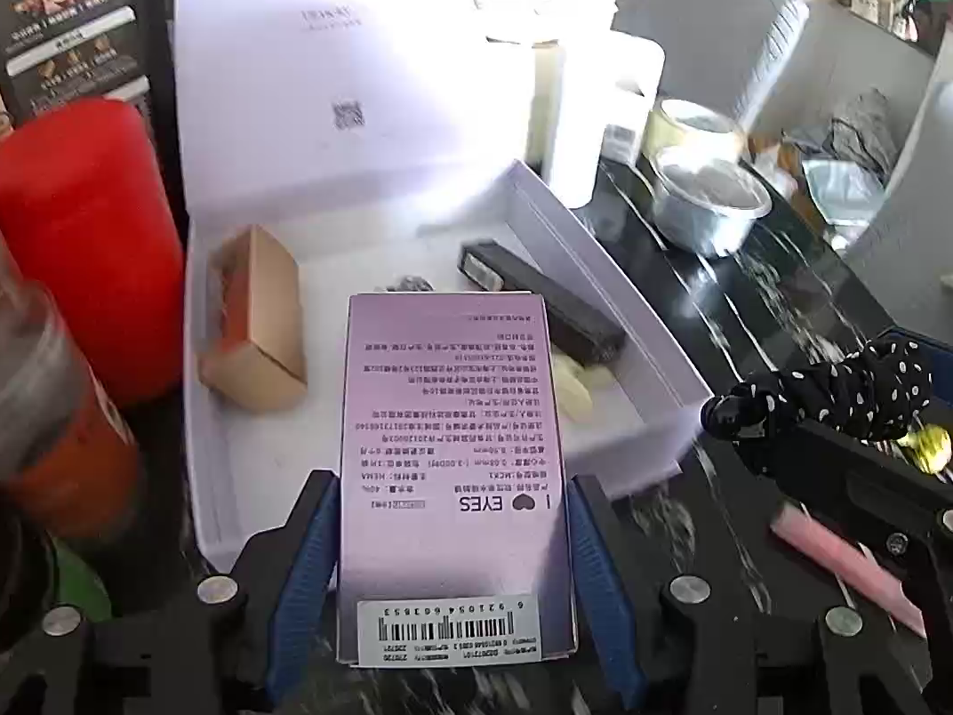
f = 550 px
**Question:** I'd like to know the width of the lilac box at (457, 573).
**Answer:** 48mm

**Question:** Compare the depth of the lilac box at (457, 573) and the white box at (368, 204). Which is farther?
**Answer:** the white box

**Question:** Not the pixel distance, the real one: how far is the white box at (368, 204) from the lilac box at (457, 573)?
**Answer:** 282mm

